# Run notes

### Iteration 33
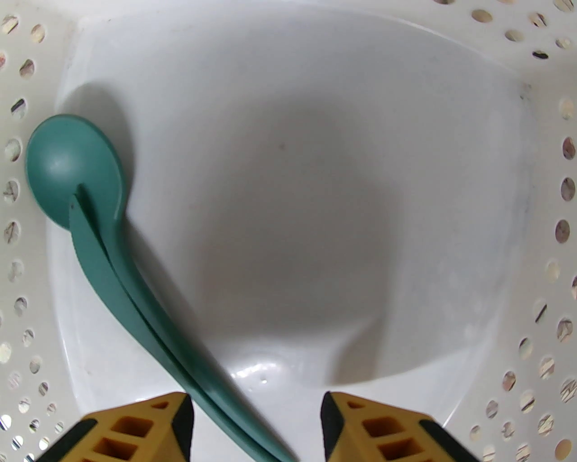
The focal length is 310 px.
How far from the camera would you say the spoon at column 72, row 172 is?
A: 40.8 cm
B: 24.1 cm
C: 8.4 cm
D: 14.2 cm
C
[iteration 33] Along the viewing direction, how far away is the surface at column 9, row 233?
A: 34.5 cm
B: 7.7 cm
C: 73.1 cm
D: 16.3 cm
B

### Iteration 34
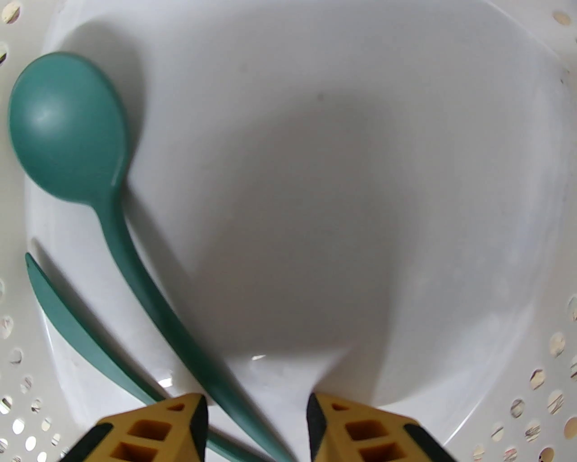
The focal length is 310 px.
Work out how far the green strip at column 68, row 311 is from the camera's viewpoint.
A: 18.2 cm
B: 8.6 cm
B
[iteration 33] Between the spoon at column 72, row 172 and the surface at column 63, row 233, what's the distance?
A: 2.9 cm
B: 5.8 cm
A
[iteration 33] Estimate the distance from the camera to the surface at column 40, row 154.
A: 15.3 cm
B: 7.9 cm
B

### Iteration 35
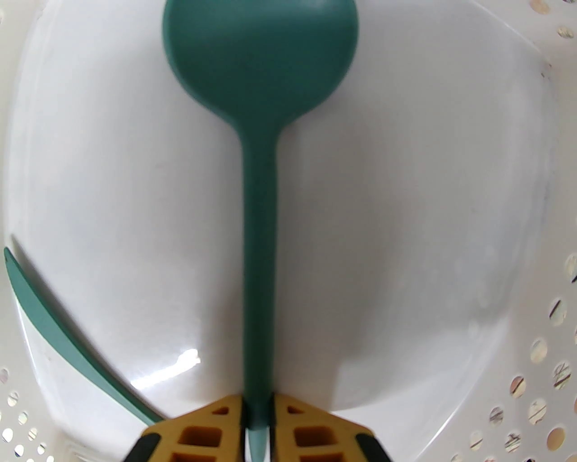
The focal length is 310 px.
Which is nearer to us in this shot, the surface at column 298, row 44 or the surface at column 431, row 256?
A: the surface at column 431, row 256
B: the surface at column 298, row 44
B

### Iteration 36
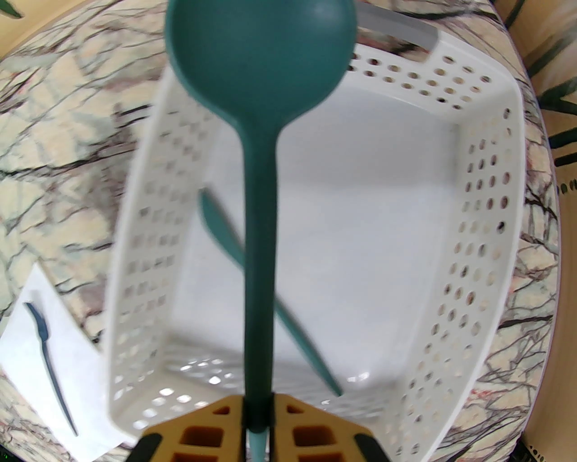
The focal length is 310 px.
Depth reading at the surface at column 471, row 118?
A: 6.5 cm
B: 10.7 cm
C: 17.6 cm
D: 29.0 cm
C
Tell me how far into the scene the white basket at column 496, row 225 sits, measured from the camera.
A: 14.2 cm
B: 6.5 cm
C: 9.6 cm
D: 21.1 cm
A

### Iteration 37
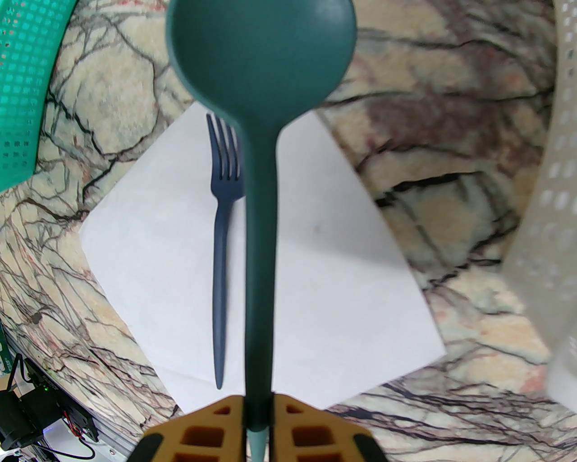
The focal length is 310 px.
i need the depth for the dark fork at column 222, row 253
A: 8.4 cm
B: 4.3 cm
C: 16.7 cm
C

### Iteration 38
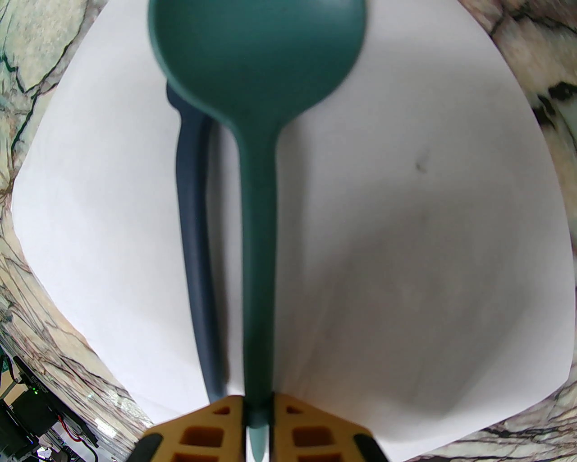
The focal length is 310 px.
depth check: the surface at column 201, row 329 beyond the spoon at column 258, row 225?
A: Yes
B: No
A
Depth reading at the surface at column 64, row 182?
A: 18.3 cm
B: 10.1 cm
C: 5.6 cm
B
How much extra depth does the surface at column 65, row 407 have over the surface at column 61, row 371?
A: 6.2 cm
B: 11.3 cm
A
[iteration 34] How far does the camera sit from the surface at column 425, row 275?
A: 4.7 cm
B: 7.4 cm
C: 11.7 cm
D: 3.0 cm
B
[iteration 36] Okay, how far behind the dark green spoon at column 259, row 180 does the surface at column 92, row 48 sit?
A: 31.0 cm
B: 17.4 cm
B
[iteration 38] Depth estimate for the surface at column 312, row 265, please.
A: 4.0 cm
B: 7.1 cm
B
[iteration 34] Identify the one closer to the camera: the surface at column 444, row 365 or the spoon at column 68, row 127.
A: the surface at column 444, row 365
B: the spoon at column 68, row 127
B
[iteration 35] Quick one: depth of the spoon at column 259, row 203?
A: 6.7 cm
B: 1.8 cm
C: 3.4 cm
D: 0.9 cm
A
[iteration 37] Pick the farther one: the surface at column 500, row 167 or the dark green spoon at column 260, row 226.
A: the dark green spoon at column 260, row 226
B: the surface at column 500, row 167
B
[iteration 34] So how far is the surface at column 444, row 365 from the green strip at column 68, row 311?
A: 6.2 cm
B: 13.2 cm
B
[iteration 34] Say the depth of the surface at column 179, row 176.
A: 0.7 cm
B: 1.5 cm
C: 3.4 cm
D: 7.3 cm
D
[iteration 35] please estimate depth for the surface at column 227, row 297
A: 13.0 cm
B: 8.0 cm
B
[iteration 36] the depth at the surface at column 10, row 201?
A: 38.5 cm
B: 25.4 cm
B
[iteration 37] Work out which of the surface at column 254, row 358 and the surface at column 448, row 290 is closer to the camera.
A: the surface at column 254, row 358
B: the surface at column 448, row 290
A
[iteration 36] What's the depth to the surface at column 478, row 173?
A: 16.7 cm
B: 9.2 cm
A
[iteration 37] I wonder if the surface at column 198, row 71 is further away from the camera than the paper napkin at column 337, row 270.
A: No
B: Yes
A
